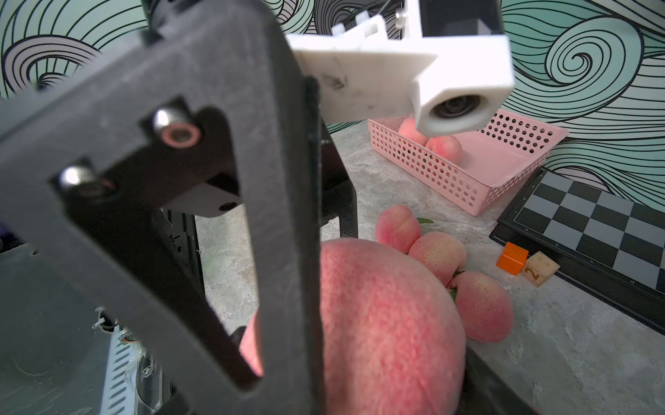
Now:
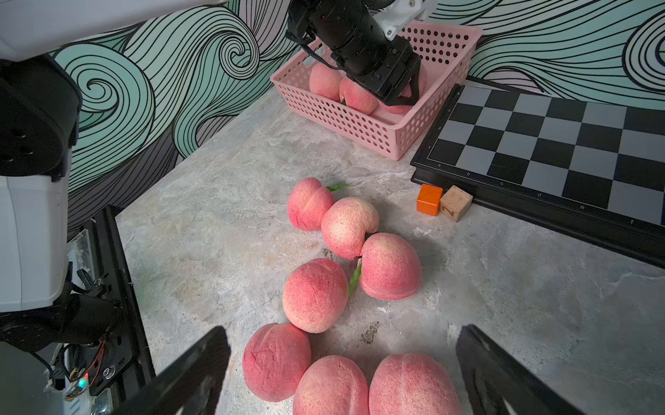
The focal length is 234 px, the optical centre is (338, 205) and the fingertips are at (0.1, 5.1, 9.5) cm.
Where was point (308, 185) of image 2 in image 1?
[403, 211]
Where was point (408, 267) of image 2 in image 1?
[507, 310]
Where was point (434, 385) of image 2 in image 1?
out of view
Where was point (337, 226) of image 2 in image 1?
[434, 253]
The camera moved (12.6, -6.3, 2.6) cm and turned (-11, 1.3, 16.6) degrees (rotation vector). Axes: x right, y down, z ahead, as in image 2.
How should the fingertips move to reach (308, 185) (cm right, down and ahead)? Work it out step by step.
In image 1: (403, 211)
Lens distortion: small
Corrected for the turn = (403, 211) rotated by (11, -1.3, -16.6) degrees = (391, 148)
Parallax in x = 391 - 308 = 83 px
Pixels from centre = 391 - 338 = 53 px
Depth = (focal length * move right - pixels from centre * move ahead) / parallax = (234 * 12.6 - 53 * 2.6) / 83 = (2948.4 - 137.8) / 83 = 2810.6 / 83 = 33.9 cm
Right of the camera ~ -4.4 cm
Down from the camera ~ -2.7 cm
From the fingertips = (right, down, depth) - fingertips = (-4.4, -2.7, 33.9) - (0.1, 5.1, 9.5) = (-4.5, -7.8, 24.4) cm
Between the fingers? no
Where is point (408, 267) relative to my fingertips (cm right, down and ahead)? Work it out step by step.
In image 1: (507, 310)
Lens distortion: small
Corrected for the turn = (507, 310) rotated by (11, -1.3, -16.6) degrees = (507, 212)
Parallax in x = 507 - 408 = 99 px
Pixels from centre = 507 - 338 = 169 px
Depth = (focal length * move right - pixels from centre * move ahead) / parallax = (234 * 12.6 - 169 * 2.6) / 99 = (2948.4 - 439.4) / 99 = 2509 / 99 = 25.3 cm
Right of the camera ~ 7.6 cm
Down from the camera ~ 6.3 cm
From the fingertips = (right, down, depth) - fingertips = (7.6, 6.3, 25.3) - (0.1, 5.1, 9.5) = (7.5, 1.2, 15.8) cm
Between the fingers? no
